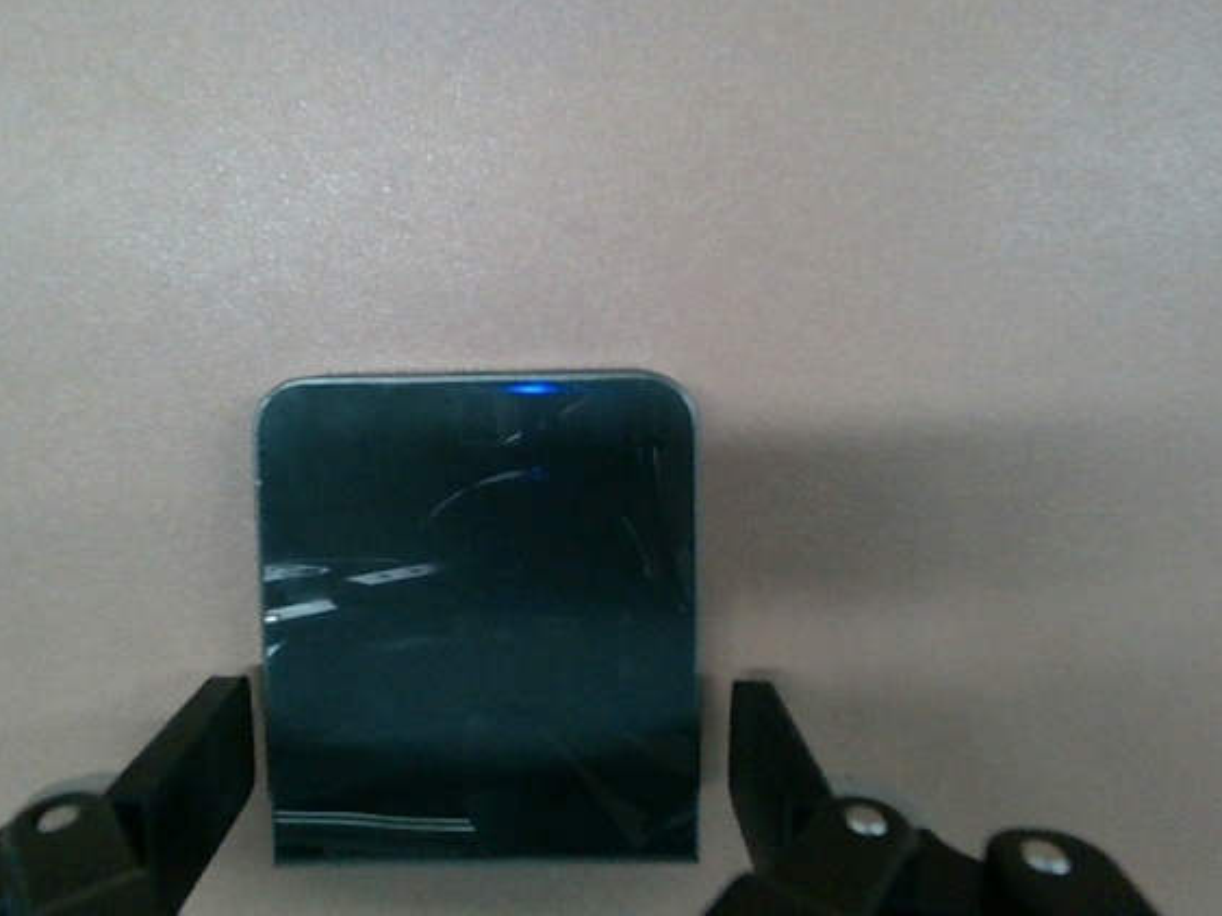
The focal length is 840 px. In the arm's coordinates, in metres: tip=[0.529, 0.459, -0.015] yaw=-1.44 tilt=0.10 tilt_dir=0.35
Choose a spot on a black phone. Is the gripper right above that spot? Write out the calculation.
Black phone: at (478, 613)
Going straight down, the gripper lands at: (499, 704)
Offset right in the picture: about -0.002 m
Offset up in the picture: about 0.024 m
Picture right, in the arm's axes = (cos(yaw), sin(yaw)) = (cos(-1.44), sin(-1.44)) = (0.130, -0.991)
Picture up, in the arm's axes = (-sin(yaw), cos(yaw)) = (0.991, 0.130)
Move = offset right * picture right + offset up * picture up = -0.002 * (0.130, -0.991) + 0.024 * (0.991, 0.130) = (0.024, 0.005) m
Goal = tip + move = (0.529, 0.459) + (0.024, 0.005) = (0.553, 0.464) m
Distance to move = sqrt(0.024^2 + 0.005^2) = 0.025 m
Lined up (within 0.02 m)? 0.025 >= 0.02, so no
